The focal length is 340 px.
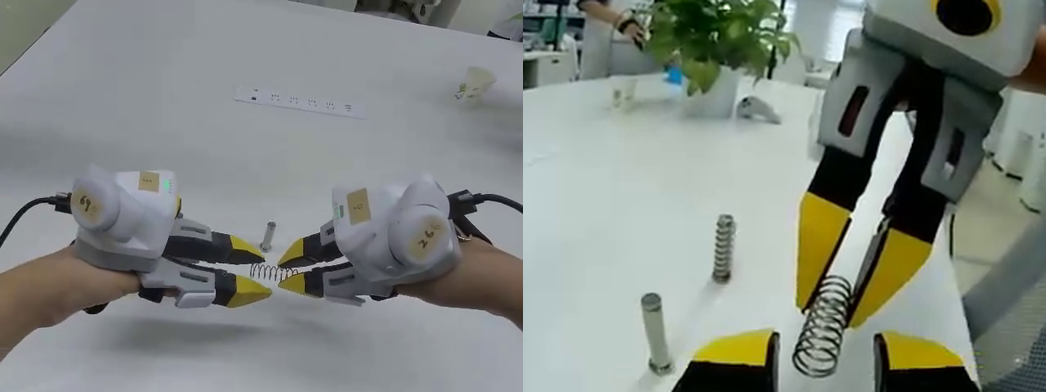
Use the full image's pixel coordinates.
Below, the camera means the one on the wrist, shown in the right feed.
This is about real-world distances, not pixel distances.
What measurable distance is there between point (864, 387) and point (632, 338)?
0.155m

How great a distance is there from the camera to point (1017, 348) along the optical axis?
21.8 centimetres

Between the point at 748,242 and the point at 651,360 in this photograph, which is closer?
the point at 651,360

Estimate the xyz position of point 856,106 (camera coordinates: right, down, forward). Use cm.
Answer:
(3.1, -4.0, 14.3)

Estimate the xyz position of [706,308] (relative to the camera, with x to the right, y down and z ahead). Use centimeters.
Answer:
(-6.1, 8.4, 24.0)

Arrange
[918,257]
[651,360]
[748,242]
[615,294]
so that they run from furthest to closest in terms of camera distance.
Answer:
[748,242]
[615,294]
[651,360]
[918,257]

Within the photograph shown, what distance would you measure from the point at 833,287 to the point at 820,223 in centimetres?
3.2

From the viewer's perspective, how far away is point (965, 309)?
28.3 centimetres

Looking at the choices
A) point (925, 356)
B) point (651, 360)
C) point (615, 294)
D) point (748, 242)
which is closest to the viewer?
point (925, 356)

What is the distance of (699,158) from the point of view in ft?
1.713

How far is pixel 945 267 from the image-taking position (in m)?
0.334

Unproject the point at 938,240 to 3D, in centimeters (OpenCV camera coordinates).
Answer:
(19.0, 5.9, 39.0)

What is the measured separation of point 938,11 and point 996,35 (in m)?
0.026

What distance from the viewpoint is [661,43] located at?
0.705 meters

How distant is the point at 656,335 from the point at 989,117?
0.207m

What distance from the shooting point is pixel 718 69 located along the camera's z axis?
71.8cm

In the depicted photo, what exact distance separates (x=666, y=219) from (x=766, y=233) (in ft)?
0.355

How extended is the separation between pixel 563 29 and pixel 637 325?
4184 mm

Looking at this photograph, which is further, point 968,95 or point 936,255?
point 936,255

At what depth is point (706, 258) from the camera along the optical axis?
0.296 metres

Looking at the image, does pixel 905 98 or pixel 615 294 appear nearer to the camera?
pixel 905 98

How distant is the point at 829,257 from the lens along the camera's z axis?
13.3cm

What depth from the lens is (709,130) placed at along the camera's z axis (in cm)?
68.5
